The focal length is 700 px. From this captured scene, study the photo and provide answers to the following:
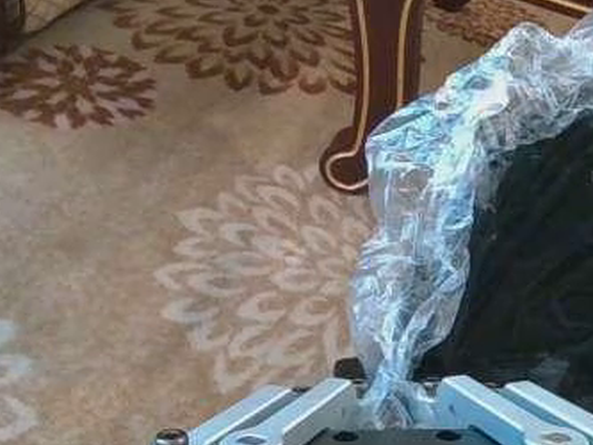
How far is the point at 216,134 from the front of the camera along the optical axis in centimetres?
99.3

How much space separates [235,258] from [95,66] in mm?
443

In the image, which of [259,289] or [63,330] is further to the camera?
[259,289]

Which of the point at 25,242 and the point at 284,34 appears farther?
the point at 284,34

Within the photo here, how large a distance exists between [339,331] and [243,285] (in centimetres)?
11.8

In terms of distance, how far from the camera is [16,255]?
767 mm

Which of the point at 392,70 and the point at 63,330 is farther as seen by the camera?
the point at 392,70

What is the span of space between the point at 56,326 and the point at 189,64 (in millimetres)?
545

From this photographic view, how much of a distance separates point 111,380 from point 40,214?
9.71 inches

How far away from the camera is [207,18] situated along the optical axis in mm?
1246

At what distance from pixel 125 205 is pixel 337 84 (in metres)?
0.453

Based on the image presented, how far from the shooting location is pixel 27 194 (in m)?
0.838

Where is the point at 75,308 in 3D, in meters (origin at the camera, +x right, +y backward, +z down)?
(-0.220, -0.725, 0.087)

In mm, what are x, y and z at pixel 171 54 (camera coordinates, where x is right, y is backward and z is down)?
(-197, -1133, -268)

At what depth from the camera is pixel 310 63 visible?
118.9 centimetres

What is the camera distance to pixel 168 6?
1255 mm

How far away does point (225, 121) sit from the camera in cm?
102.0

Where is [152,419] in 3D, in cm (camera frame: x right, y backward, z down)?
(-12.8, -64.4, 17.6)

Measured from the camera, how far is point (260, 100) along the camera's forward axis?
107.7 cm

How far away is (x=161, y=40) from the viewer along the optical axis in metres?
1.160

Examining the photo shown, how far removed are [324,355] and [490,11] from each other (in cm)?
105.5

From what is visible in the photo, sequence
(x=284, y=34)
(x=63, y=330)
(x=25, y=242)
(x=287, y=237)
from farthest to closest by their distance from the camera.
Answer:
(x=284, y=34) > (x=287, y=237) > (x=25, y=242) > (x=63, y=330)

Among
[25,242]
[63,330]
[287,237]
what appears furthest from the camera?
[287,237]
